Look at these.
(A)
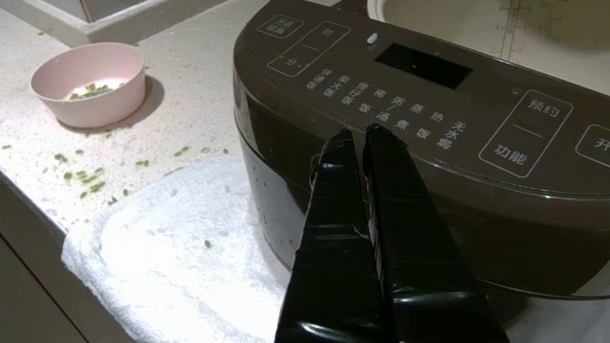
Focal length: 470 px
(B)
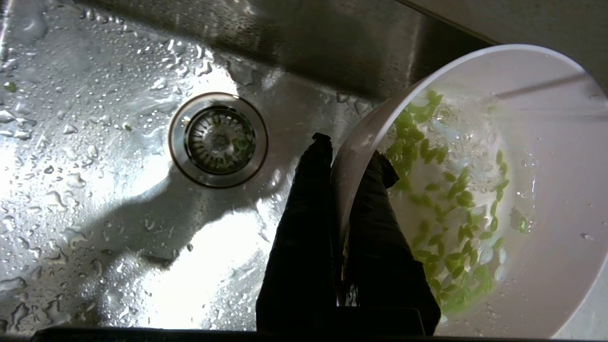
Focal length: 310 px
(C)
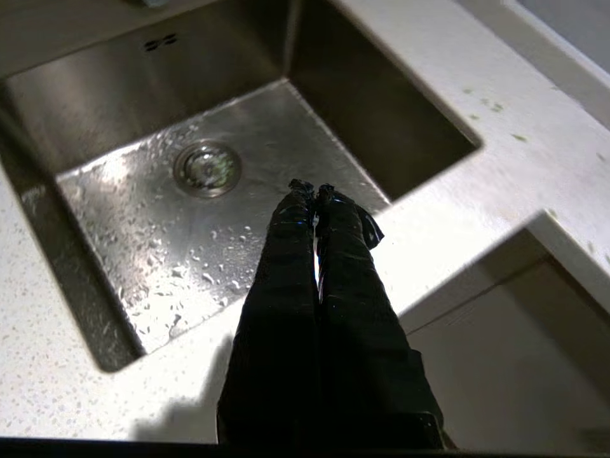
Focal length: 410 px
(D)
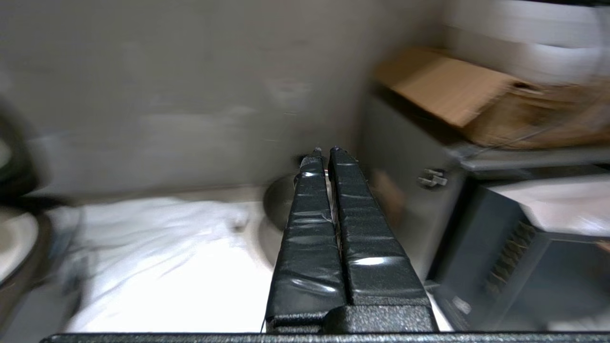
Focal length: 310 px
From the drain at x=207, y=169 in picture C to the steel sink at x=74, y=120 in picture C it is 216 mm.
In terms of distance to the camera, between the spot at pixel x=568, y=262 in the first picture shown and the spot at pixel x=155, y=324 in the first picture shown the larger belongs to the spot at pixel x=155, y=324 in the first picture shown.
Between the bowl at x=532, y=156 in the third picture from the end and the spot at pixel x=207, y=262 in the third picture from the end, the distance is 367 mm.
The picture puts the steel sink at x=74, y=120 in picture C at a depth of 594 mm.
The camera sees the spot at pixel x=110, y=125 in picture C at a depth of 644 mm.
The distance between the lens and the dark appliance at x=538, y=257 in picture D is 369 mm.
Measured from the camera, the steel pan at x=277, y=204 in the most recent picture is 649 mm away.
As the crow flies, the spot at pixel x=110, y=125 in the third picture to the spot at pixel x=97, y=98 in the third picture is 58 mm.
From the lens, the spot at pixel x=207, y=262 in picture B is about 409 mm away.
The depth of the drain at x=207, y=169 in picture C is 708 mm.
